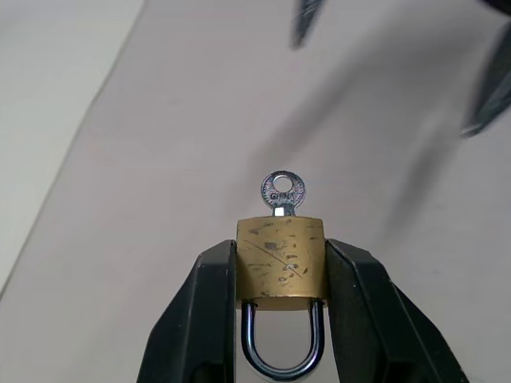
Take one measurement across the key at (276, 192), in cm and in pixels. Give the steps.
Real size ≈ 1.2 cm
Endpoints: (261, 192), (304, 192)
Size in the image = 304 − 261 = 43 px
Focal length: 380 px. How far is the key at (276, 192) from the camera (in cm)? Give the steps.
Distance from the camera = focal length × real size / size in the image = 380 × 1.2 / 43 = 10.6 cm
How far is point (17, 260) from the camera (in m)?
0.211
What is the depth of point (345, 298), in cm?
7.9
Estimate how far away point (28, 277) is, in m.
0.203
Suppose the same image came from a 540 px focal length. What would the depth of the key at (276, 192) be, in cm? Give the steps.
Distance from the camera = focal length × real size / size in the image = 540 × 1.2 / 43 = 15.1 cm
